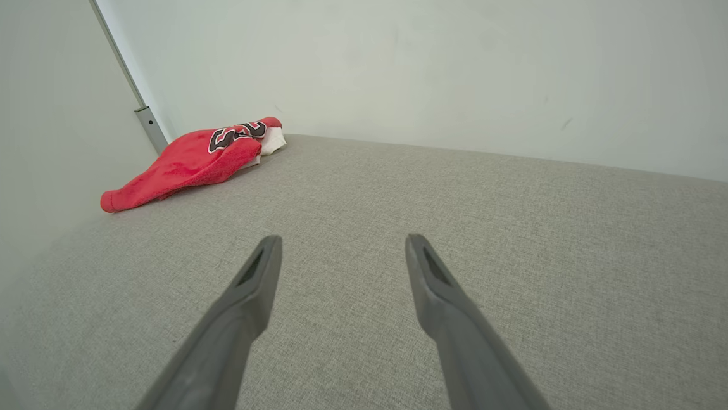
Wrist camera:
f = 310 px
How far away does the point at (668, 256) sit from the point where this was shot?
21.0 cm

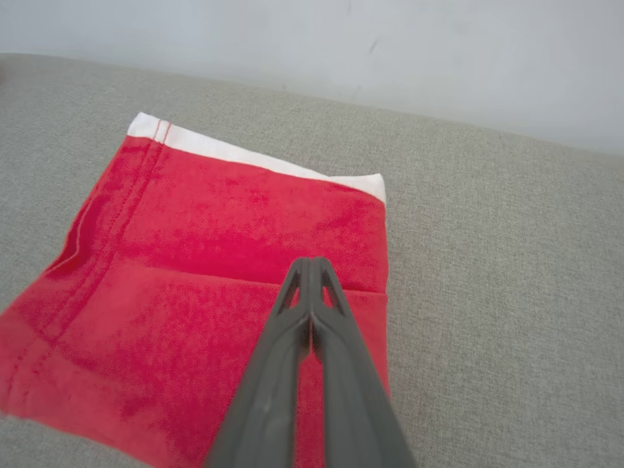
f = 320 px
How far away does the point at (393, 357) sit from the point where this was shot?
16.7 cm

